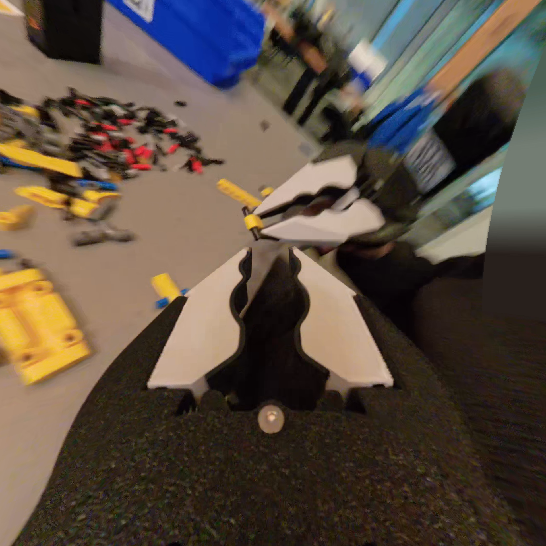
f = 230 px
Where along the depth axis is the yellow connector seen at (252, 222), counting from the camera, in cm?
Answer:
Relative to the camera, the yellow connector seen at (252, 222) sits at a depth of 14.4 cm.
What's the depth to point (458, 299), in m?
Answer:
Looking through the camera, point (458, 299) is about 0.216 m away.
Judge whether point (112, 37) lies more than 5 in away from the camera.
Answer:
Yes
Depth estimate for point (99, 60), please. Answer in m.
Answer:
In this image, the depth of point (99, 60) is roughly 0.256 m.
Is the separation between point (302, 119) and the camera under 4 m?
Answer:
Yes
